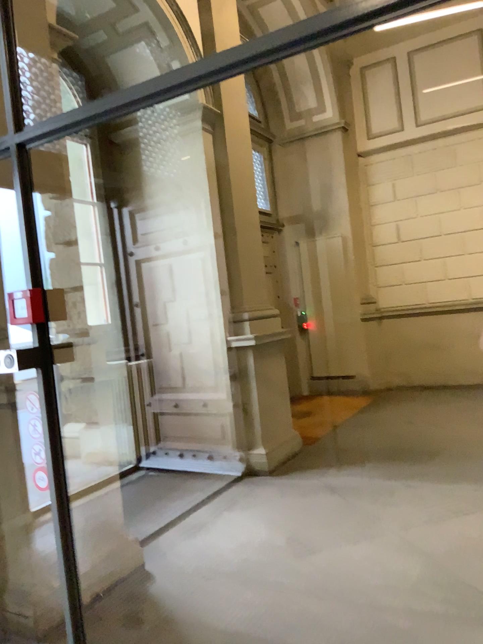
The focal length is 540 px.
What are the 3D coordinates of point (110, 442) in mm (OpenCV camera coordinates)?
(-832, 774, 3381)

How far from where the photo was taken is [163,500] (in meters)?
4.52

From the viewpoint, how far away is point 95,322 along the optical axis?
335 centimetres

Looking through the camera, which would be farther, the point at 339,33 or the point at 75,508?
the point at 75,508

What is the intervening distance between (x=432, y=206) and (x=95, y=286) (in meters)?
2.48

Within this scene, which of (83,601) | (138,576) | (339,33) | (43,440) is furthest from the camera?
(138,576)

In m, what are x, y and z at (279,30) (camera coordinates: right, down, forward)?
(0.11, -0.85, 1.57)

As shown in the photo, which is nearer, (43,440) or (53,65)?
(43,440)

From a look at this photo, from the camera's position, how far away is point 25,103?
7.27 feet

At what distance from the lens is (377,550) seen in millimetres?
3299

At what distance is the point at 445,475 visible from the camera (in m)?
4.45

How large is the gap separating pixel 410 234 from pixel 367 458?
387cm

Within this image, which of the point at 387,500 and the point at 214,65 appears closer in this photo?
the point at 214,65

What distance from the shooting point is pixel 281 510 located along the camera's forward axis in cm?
411

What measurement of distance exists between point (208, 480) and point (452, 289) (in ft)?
12.7

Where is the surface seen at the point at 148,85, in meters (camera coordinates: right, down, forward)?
(-0.32, -0.80, 1.82)

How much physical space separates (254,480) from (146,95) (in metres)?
3.74

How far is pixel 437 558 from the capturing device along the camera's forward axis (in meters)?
3.13

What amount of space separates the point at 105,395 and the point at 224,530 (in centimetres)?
137

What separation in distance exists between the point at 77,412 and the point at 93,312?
0.64m

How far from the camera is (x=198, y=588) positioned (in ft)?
10.1

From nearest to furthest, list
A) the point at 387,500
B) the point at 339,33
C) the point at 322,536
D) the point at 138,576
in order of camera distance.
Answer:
the point at 339,33 < the point at 138,576 < the point at 322,536 < the point at 387,500

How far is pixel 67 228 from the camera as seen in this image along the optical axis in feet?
11.2
